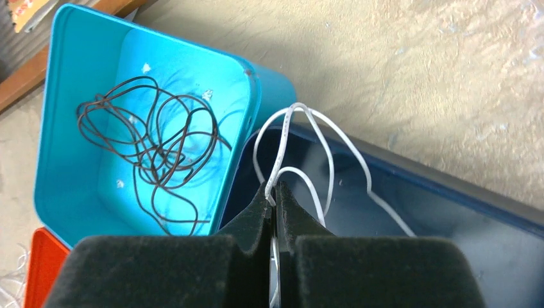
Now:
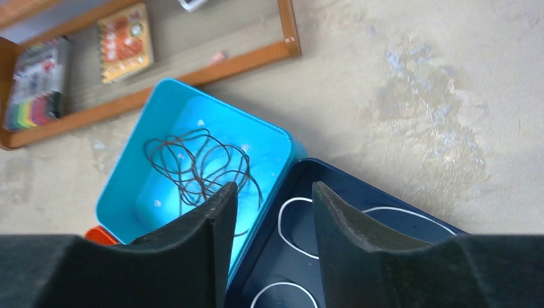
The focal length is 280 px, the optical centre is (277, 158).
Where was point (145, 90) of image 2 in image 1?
hidden
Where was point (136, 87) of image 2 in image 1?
hidden
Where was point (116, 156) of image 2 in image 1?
hidden
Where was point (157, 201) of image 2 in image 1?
[119, 181]
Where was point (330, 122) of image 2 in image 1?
[326, 31]
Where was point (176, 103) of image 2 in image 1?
[107, 45]
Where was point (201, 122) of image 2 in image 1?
[146, 66]
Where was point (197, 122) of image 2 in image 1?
[142, 67]
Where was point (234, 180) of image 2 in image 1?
[197, 145]
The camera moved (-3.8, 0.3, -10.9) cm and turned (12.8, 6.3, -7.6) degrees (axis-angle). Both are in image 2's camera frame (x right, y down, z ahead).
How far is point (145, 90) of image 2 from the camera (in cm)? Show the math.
Match in image 1: hidden, so can't triangulate
Depth ~ 36.2 cm
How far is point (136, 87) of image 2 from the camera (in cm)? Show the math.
Match in image 1: hidden, so can't triangulate
Depth ~ 39.8 cm
